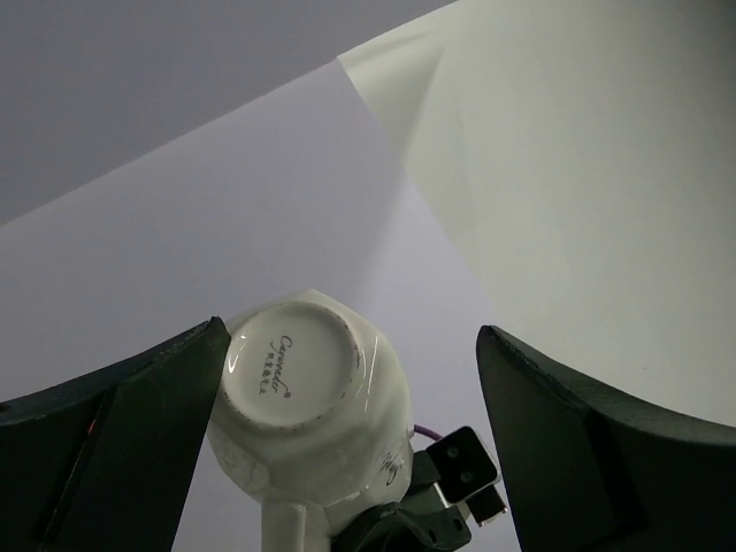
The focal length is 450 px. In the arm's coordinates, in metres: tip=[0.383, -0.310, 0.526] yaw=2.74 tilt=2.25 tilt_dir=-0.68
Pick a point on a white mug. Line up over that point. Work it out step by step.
White mug: pixel (311, 430)
Where the gripper would land: (326, 348)
Offset right in the image ≈ 0.018 m (measured parallel to the ground, though from here the point appears left of the landing spot)
Offset up in the image ≈ -0.001 m
Image right, in the arm's axes = (cos(yaw), sin(yaw)) = (cos(2.74), sin(2.74)) = (-0.920, 0.391)
Image up, in the arm's axes = (-sin(yaw), cos(yaw)) = (-0.391, -0.920)
Move = offset right × image right + offset up × image up = 0.018 × (-0.920, 0.391) + (-0.001) × (-0.391, -0.920) = (-0.016, 0.008) m
Target = tip + move = (0.383, -0.310) + (-0.016, 0.008) = (0.367, -0.302) m
Distance to move = √((-0.016)² + 0.008²) = 0.018 m
Lined up before the move (within 0.02 m)? 0.018 < 0.02, so yes
